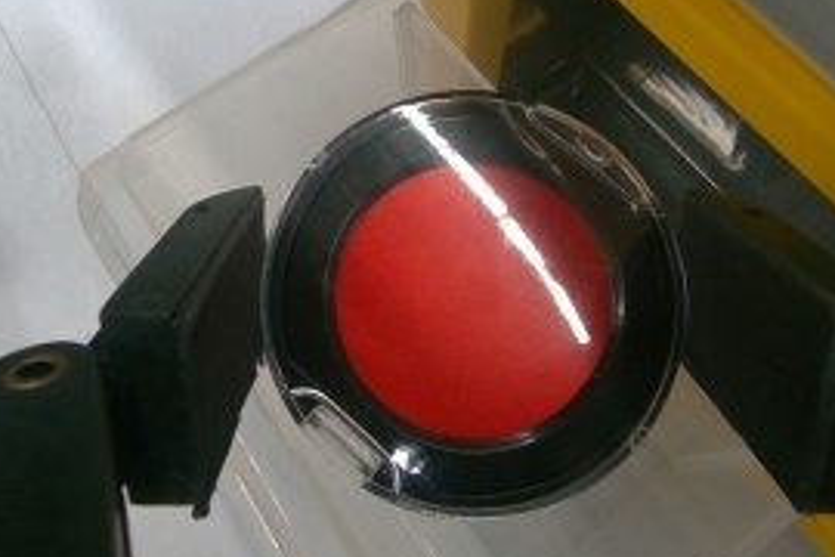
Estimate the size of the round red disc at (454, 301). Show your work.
True size ≈ 3.3 cm
Endpoints: (335, 301), (610, 301)
Size in the image = 610 − 335 = 275 px
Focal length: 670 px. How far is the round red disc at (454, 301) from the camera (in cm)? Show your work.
Depth = focal length × true size / size in the image = 670 × 3.3 / 275 = 8.0 cm
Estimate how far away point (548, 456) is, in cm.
7.8
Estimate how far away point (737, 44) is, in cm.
10.8
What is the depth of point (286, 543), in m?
0.19
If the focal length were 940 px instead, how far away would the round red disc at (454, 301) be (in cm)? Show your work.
Depth = focal length × true size / size in the image = 940 × 3.3 / 275 = 11.3 cm
